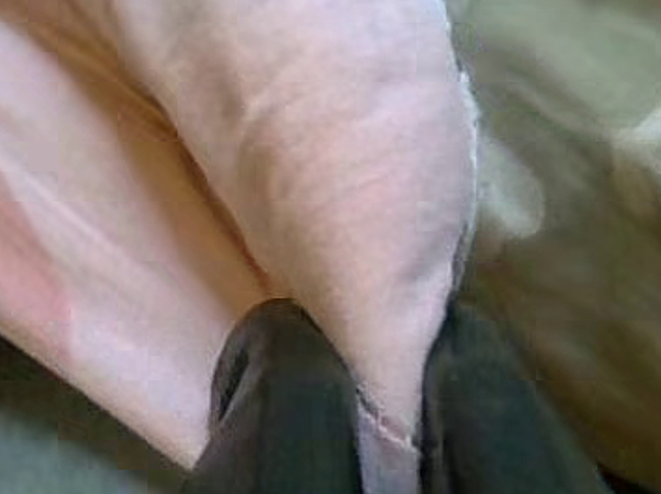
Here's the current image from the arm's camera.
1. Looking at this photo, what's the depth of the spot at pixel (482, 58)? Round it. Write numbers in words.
Twenty centimetres.
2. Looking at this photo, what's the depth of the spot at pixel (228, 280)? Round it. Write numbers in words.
Twelve centimetres.
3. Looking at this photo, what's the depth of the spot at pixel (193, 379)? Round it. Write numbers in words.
Eleven centimetres.
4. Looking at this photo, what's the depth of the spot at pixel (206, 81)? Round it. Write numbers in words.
Ten centimetres.
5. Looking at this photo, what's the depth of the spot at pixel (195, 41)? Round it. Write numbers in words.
Ten centimetres.
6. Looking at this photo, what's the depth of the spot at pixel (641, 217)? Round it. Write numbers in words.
Nineteen centimetres.
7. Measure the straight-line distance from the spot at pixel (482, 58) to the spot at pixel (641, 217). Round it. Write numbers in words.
Six centimetres.
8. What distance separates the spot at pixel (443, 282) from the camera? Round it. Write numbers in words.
Eight centimetres.
